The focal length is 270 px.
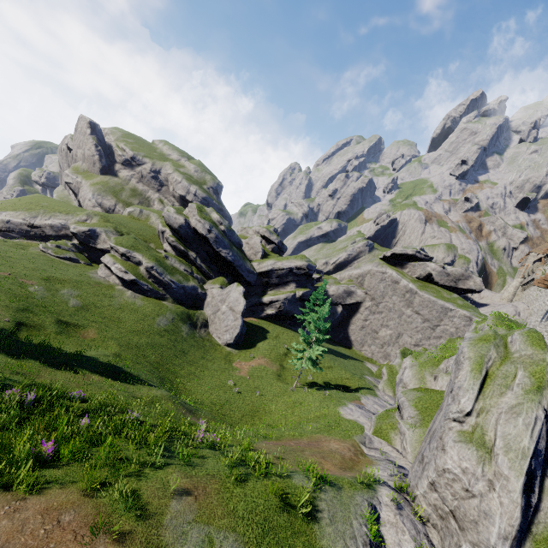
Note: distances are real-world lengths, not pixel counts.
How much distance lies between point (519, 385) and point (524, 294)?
57.1 metres

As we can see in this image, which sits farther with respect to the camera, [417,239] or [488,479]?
[417,239]

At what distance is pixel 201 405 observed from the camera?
80.2ft

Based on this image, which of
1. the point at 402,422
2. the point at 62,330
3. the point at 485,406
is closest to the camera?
the point at 485,406

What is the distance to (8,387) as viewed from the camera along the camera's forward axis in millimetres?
12750

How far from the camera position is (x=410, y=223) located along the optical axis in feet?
258

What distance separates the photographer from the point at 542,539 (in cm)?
883

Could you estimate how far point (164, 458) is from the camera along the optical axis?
33.2 ft

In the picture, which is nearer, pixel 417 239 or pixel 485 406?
pixel 485 406

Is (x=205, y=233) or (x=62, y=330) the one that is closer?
(x=62, y=330)

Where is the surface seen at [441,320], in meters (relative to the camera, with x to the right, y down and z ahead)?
(27.17, 7.57, 44.47)

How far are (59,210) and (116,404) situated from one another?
1716 inches

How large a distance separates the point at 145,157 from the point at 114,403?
6510 centimetres

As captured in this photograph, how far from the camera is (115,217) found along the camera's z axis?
48562 millimetres

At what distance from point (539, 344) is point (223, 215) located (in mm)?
66020

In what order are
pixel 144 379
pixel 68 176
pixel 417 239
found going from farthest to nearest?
pixel 417 239 → pixel 68 176 → pixel 144 379

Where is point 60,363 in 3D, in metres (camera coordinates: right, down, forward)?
(-14.38, 6.02, 18.44)

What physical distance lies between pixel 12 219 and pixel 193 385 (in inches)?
1579

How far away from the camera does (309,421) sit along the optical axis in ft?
77.0

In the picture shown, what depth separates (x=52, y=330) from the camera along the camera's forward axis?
23422 mm

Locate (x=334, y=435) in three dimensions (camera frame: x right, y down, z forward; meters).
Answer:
(4.30, 11.50, 19.52)

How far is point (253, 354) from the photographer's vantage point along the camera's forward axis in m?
38.7

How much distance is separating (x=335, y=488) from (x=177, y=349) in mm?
25256
